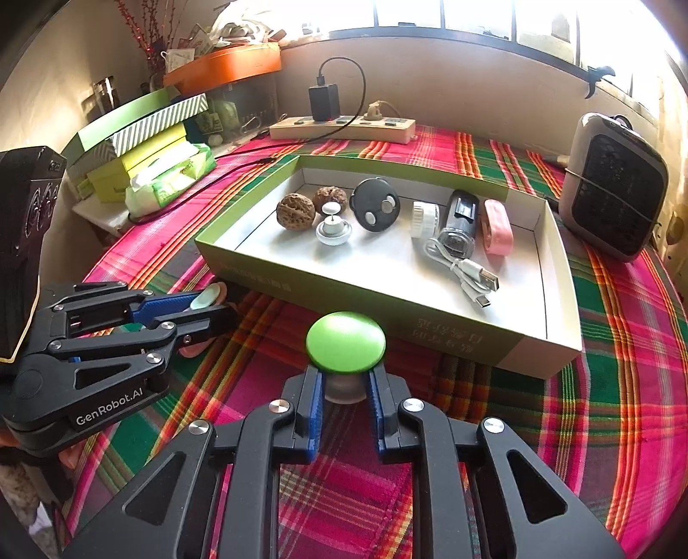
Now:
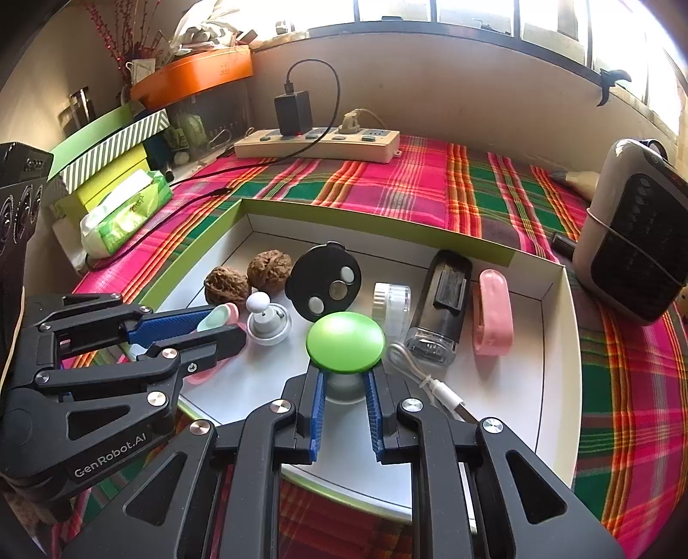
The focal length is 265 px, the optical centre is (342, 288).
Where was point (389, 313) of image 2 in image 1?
[424, 222]
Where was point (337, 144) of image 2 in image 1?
[364, 127]
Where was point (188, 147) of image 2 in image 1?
[222, 130]
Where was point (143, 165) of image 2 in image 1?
[185, 141]
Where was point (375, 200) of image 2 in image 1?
hidden
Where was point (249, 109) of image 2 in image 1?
[276, 100]
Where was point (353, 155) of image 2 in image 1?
[378, 137]
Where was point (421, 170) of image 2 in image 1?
[434, 150]
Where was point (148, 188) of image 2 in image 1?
[196, 156]
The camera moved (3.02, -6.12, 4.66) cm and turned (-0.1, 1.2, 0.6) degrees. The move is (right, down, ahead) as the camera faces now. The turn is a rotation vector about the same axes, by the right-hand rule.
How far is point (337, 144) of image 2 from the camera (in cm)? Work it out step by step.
In image 1: (364, 127)
Lens distortion: too large to triangulate
Estimated depth ~ 30.2 cm
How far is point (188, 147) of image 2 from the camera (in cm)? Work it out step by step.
In image 1: (222, 130)
Lens distortion: too large to triangulate
Estimated depth ~ 39.7 cm
